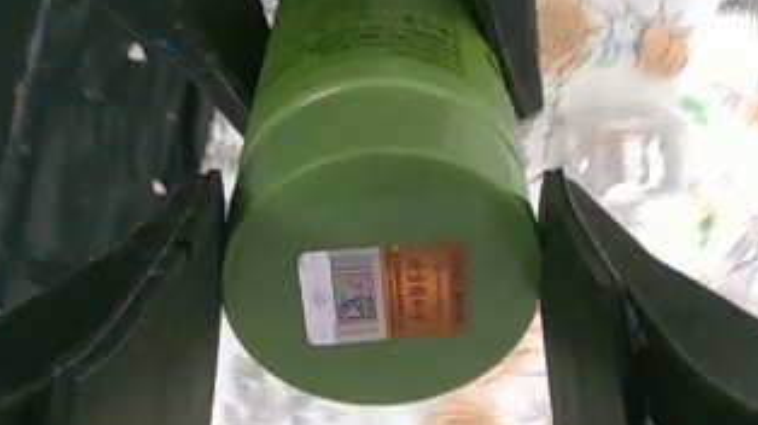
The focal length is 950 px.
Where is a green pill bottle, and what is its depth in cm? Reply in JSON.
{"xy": [380, 283], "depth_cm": 14.1}
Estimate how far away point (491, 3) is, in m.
0.171
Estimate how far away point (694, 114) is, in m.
0.330
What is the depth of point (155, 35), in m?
0.174
